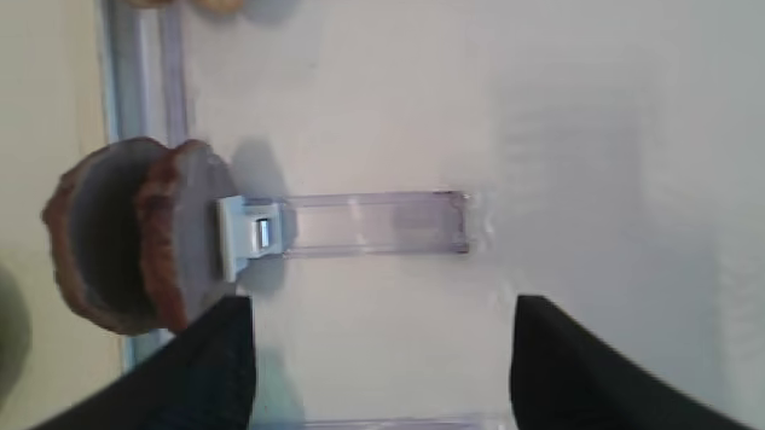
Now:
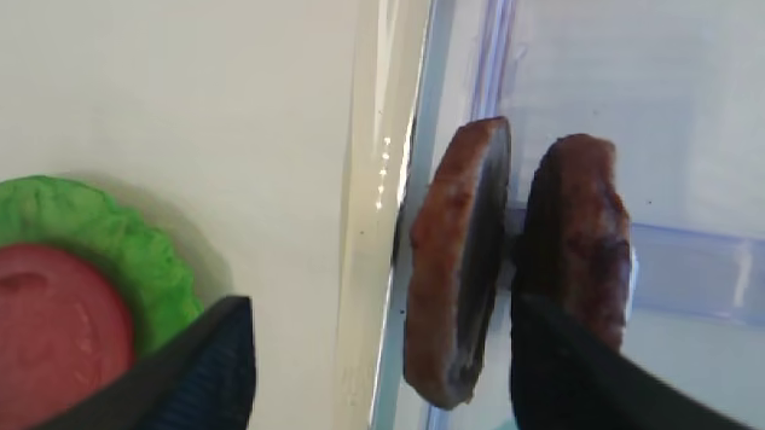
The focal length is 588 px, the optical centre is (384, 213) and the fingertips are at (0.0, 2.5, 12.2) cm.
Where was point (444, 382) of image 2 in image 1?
[86, 308]
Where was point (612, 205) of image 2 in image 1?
[163, 177]
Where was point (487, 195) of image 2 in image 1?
[118, 186]
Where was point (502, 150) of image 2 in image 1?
[135, 158]
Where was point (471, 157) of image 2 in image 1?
[84, 164]
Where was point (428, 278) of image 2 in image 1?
[54, 241]
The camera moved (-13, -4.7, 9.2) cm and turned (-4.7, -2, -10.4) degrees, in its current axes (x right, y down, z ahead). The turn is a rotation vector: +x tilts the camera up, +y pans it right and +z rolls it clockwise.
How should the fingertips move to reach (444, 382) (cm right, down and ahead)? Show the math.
Match in image 1: (86, 308)
Lens distortion: small
Corrected for the turn = (86, 308) rotated by (4.7, 2, 10.4) degrees = (105, 206)
Shift in x = 105 - 444 = -339 px
Pixels from centre = 105 - 384 = -279 px
Depth = (focal length * move right - pixels from centre * move ahead) / shift = (588 * (-13) - (-279) * 9.2) / (-339) = (-7644 - (-2566.8)) / (-339) = -5077.2 / (-339) = 15.0 cm
Right of the camera = (x - centre x) * depth / focal length = (444 - 384) * 15.0 / 588 = 1.5 cm
Down from the camera = (y - centre y) * depth / focal length = (382 - 213) * 15.0 / 588 = 4.3 cm
Offset = (right, down, depth) - fingertips = (1.5, 4.3, 15.0) - (0.0, 2.5, 12.2) = (1.5, 1.8, 2.8) cm
Between the fingers? no
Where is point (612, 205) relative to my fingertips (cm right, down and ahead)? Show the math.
Match in image 1: (163, 177)
Lens distortion: small
Corrected for the turn = (163, 177) rotated by (4.7, 2, 10.4) degrees = (198, 92)
Shift in x = 198 - 612 = -414 px
Pixels from centre = 198 - 384 = -186 px
Depth = (focal length * move right - pixels from centre * move ahead) / shift = (588 * (-13) - (-186) * 9.2) / (-414) = (-7644 - (-1711.2)) / (-414) = -5932.8 / (-414) = 14.3 cm
Right of the camera = (x - centre x) * depth / focal length = (612 - 384) * 14.3 / 588 = 5.5 cm
Down from the camera = (y - centre y) * depth / focal length = (205 - 213) * 14.3 / 588 = -0.2 cm
Offset = (right, down, depth) - fingertips = (5.5, -0.2, 14.3) - (0.0, 2.5, 12.2) = (5.5, -2.7, 2.1) cm
Between the fingers? no
